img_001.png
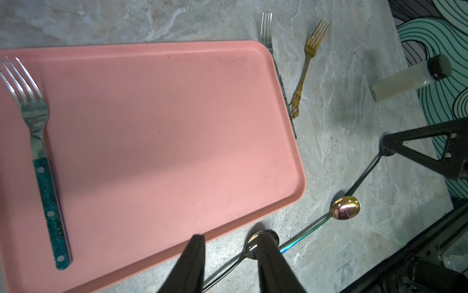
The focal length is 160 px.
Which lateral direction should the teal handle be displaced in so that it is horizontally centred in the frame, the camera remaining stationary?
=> Right.
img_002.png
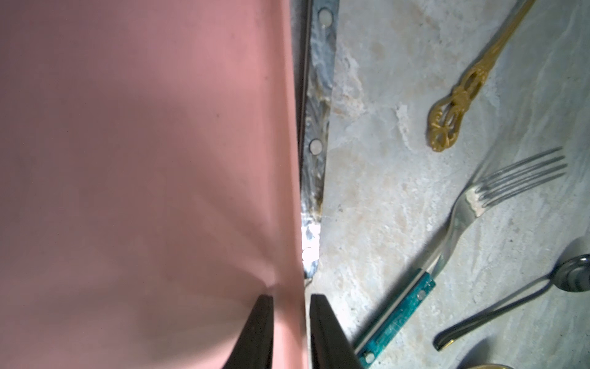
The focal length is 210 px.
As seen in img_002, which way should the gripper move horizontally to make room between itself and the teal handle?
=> Left.
